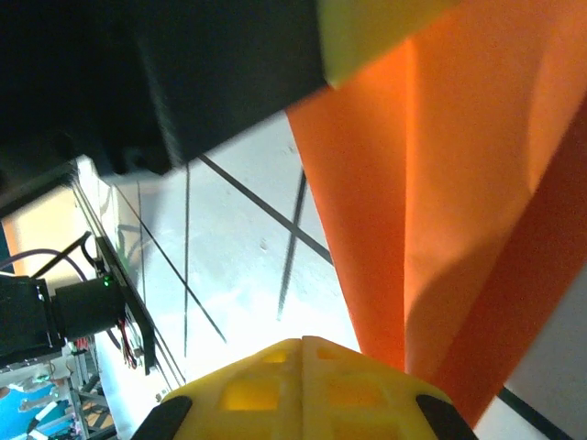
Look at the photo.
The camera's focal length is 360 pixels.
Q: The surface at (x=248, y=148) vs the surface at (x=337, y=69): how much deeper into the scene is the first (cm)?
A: 9.4 cm
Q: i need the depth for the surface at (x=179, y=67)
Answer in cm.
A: 6.2 cm
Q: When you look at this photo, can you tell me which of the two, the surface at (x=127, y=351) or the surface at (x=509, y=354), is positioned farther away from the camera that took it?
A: the surface at (x=127, y=351)
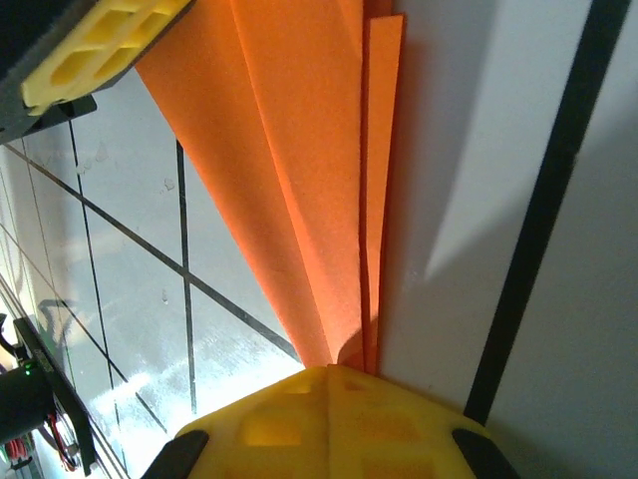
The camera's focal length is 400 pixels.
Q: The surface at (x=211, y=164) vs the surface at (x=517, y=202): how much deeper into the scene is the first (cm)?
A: 4.7 cm
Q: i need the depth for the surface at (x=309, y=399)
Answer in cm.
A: 7.5 cm
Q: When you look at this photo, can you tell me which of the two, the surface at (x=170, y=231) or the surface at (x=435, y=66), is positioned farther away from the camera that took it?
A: the surface at (x=170, y=231)
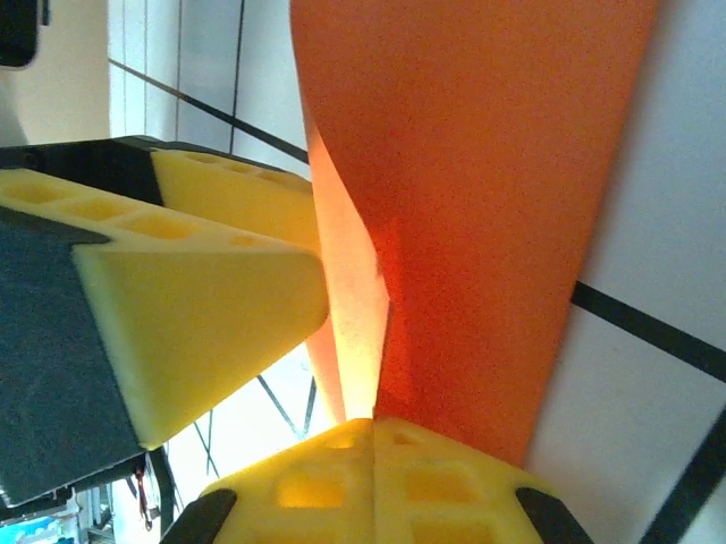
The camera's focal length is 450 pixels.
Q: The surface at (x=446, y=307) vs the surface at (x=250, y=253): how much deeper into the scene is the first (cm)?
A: 2.4 cm
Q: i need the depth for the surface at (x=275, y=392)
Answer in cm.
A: 18.6 cm
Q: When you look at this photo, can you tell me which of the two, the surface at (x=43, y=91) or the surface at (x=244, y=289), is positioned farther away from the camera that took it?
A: the surface at (x=43, y=91)
